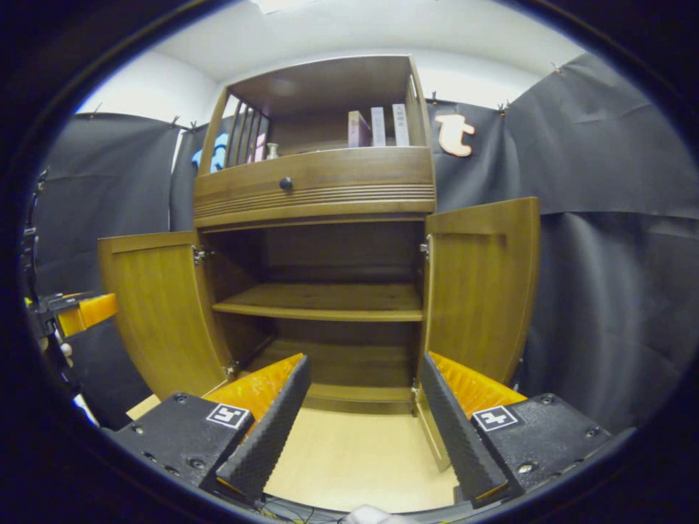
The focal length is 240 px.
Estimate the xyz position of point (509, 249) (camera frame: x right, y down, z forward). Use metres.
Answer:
(0.131, -0.013, 0.158)

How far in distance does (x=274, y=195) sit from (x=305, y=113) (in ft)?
2.112

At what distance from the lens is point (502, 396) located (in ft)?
0.242

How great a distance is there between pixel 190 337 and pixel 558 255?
1.249m

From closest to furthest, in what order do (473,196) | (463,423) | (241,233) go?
1. (463,423)
2. (241,233)
3. (473,196)

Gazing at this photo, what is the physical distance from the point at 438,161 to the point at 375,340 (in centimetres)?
92.6

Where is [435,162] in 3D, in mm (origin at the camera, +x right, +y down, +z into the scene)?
(373, -509, 899)

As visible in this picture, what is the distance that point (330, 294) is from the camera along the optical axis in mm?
644

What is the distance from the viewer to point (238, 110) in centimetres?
55.6

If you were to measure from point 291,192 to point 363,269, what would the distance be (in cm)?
47.5

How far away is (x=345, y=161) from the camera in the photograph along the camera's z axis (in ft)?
1.390

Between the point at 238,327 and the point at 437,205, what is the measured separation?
936 millimetres

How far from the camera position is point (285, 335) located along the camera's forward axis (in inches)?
36.43

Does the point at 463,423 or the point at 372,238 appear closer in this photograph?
the point at 463,423

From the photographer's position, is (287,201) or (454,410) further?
(287,201)

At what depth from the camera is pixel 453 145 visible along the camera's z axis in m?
0.878

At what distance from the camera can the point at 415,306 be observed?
517 millimetres

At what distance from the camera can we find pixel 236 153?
0.647m

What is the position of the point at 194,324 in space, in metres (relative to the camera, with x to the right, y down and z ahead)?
(-0.405, 0.177, 0.480)

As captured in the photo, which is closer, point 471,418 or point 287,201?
point 471,418

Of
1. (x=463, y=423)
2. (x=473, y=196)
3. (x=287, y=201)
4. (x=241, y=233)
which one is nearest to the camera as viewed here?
(x=463, y=423)

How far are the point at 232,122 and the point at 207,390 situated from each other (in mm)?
955

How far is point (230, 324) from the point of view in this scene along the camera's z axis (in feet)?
2.066
